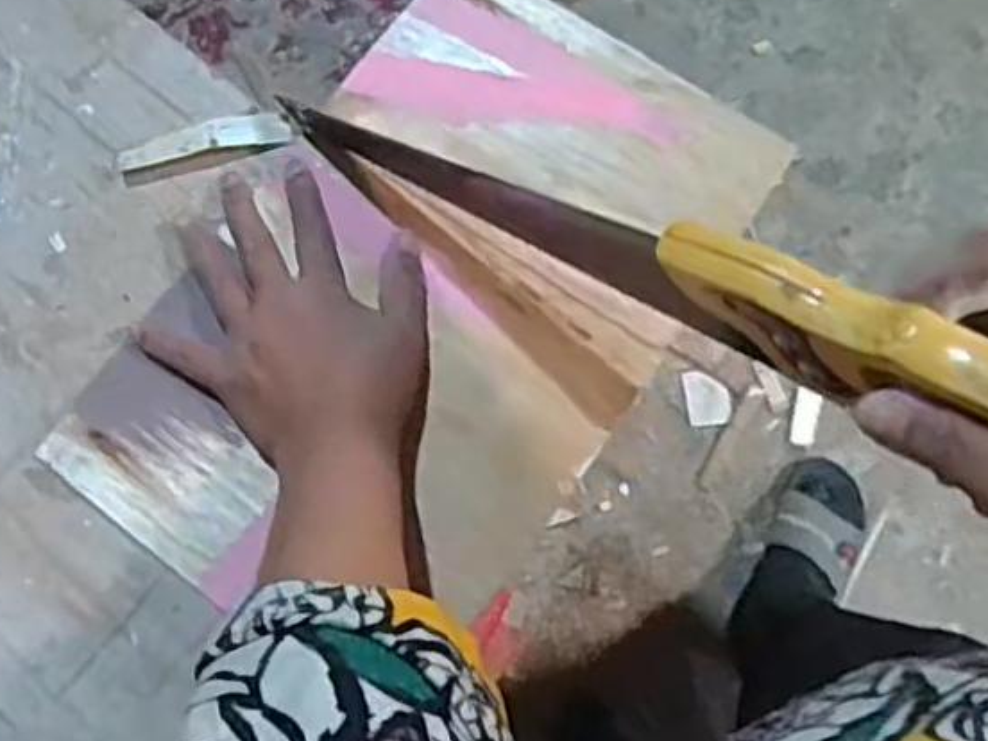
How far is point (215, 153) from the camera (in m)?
0.574
